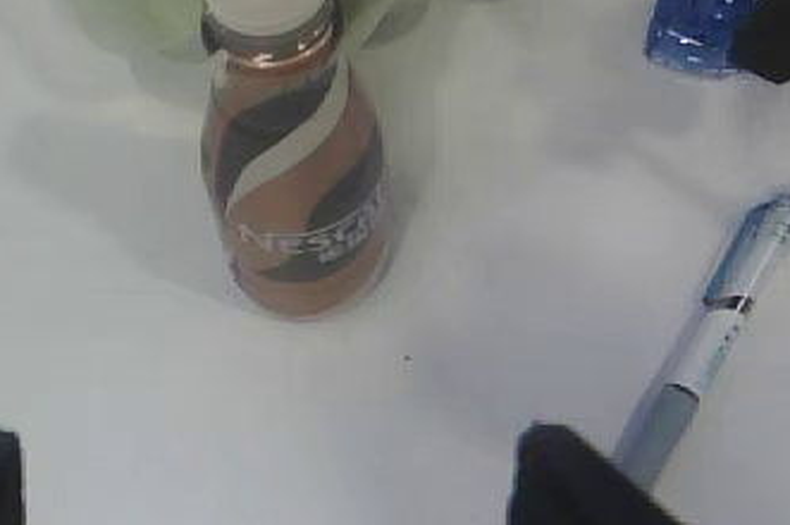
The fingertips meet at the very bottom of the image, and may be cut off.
The bottle at <292, 156> lies ahead of the gripper tips, along the gripper axis, by 20.6 cm.
Distance from the claw tips to the blue pen at <769, 227> is estimated at 32.6 cm.
The TCP must translate sideways to align with the bottle at <292, 156>, by 1.0 cm to the right.
